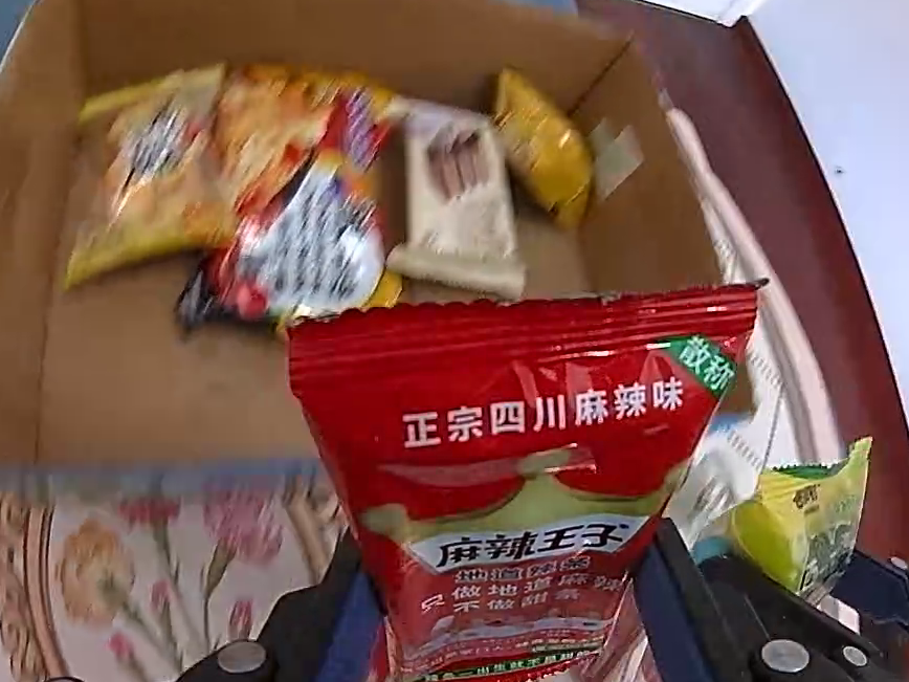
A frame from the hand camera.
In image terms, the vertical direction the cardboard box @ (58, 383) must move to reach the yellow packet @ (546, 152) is up.
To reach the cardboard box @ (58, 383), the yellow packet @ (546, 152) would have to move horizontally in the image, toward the left.
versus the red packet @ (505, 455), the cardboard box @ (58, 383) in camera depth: farther
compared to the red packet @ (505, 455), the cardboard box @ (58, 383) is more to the left in this shot.
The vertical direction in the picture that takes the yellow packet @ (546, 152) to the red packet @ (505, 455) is down.
